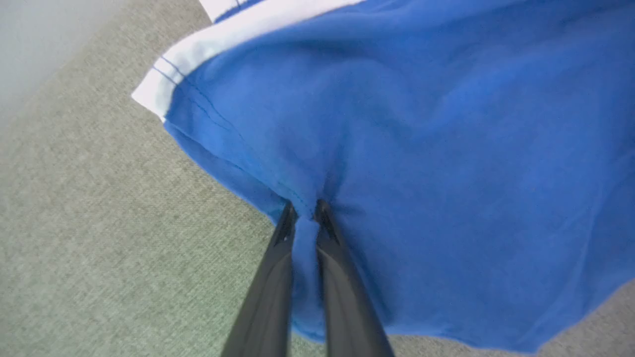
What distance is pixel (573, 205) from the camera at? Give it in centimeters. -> 9.9 cm
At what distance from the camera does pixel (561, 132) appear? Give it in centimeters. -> 10.1 cm
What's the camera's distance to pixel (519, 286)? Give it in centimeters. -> 10.0 cm
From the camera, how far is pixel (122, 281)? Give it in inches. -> 4.6 in
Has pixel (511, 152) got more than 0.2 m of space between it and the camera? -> no
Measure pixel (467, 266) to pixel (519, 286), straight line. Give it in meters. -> 0.024 m
